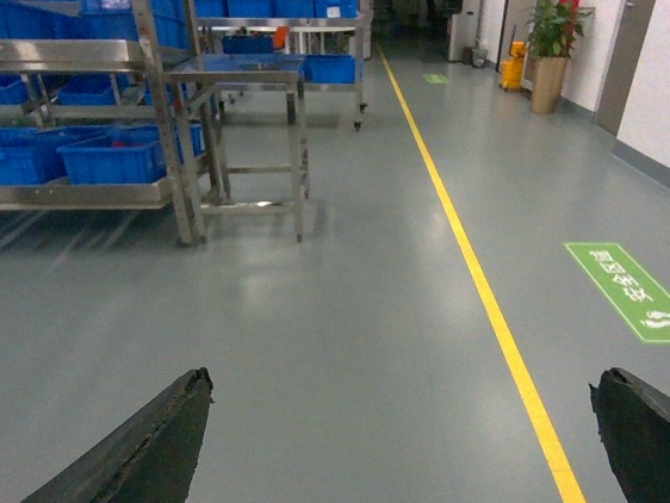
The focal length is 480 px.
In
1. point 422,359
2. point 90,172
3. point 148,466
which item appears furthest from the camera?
point 90,172

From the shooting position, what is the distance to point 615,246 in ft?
7.34

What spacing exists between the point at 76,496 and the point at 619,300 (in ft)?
6.90

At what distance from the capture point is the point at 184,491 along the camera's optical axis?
0.09 m

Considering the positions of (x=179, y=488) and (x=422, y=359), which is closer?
(x=179, y=488)

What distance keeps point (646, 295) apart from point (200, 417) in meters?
2.19

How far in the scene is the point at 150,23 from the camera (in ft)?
6.07

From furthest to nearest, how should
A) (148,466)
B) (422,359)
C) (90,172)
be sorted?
(90,172)
(422,359)
(148,466)

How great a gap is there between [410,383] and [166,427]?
144.2cm

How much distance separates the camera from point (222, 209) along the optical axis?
2.24 meters

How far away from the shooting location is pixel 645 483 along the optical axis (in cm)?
8.0

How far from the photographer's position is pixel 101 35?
220.2cm

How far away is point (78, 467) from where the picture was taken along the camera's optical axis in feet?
0.23

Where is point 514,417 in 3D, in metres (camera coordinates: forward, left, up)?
(1.313, -0.508, -0.472)

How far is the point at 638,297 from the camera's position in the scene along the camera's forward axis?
1844mm

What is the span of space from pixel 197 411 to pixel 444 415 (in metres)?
1.35

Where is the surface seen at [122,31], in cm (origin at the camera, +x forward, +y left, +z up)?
(219.4, 93.4, 96.7)

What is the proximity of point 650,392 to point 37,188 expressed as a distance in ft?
7.61

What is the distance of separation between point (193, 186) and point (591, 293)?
174.9 cm

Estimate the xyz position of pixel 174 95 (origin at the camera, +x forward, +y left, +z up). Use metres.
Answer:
(2.022, 0.654, 0.636)

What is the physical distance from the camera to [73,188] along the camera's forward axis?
6.589 ft

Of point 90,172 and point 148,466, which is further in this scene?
point 90,172
